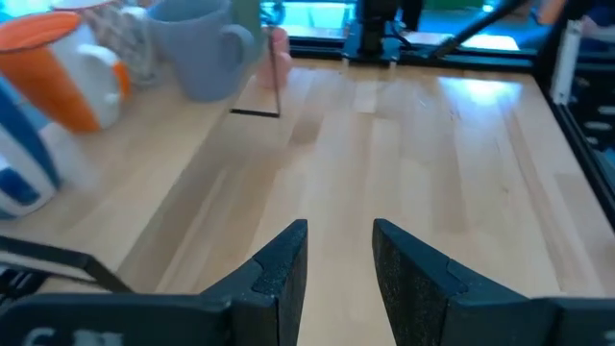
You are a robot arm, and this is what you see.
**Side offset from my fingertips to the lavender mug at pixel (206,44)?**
Should be 12 cm to the left.

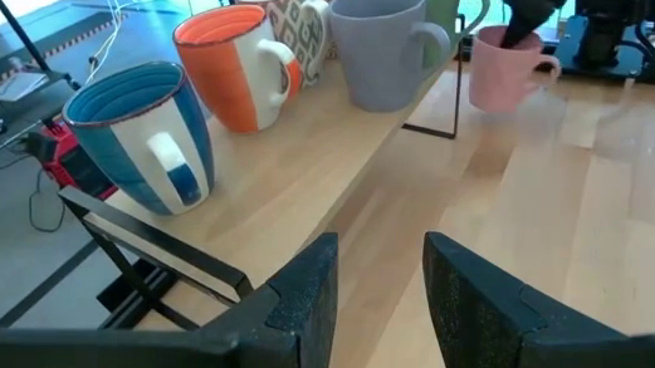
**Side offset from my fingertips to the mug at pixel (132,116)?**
Should be 15 cm to the left.

